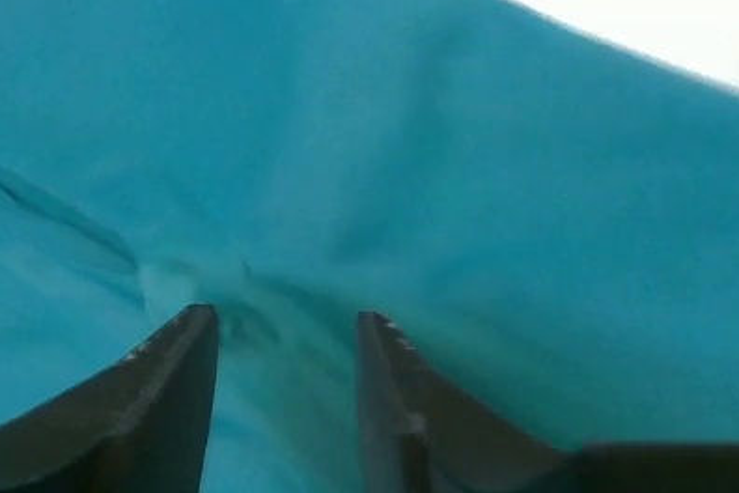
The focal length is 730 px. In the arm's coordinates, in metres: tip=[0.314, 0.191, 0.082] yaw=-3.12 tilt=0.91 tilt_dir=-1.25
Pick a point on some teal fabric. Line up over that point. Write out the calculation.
Teal fabric: at (49, 98)
Where the gripper would land: (367, 304)
Error right in the image ≈ -0.111 m
Error up in the image ≈ 0.063 m
Image right, in the arm's axes = (cos(yaw), sin(yaw)) = (cos(-3.12), sin(-3.12)) = (-1.000, -0.022)
Image up, in the arm's axes = (-sin(yaw), cos(yaw)) = (0.022, -1.000)
Move = error right · image right + error up · image up = -0.111 · (-1.000, -0.022) + 0.063 · (0.022, -1.000) = (0.112, -0.061) m
Goal = tip + move = (0.314, 0.191) + (0.112, -0.061) = (0.426, 0.130) m
Length of the move = √(0.112² + (-0.061)²) = 0.128 m
Already lined up (within 0.02 m)? 0.128 ≥ 0.02, so no
